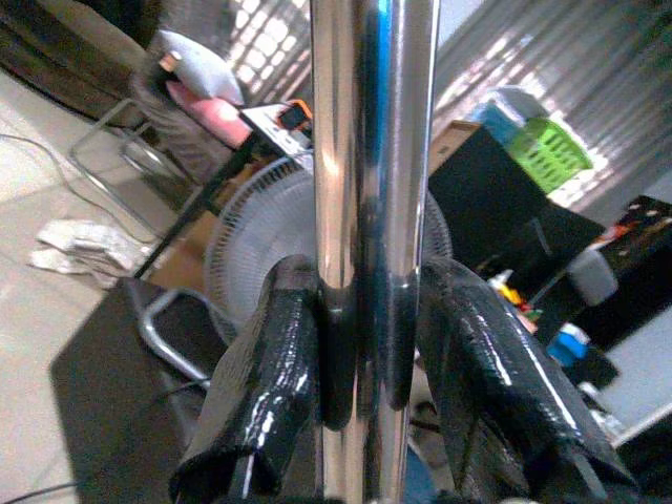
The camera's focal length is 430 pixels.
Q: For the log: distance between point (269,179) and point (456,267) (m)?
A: approx. 0.693 metres
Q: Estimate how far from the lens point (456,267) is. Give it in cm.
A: approx. 9.8 centimetres
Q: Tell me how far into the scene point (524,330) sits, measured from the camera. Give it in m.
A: approx. 0.068 metres
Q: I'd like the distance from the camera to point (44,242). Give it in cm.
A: approx. 118.3 centimetres
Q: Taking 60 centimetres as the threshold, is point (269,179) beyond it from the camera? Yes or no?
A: yes
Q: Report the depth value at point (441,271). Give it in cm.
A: approx. 8.7 centimetres
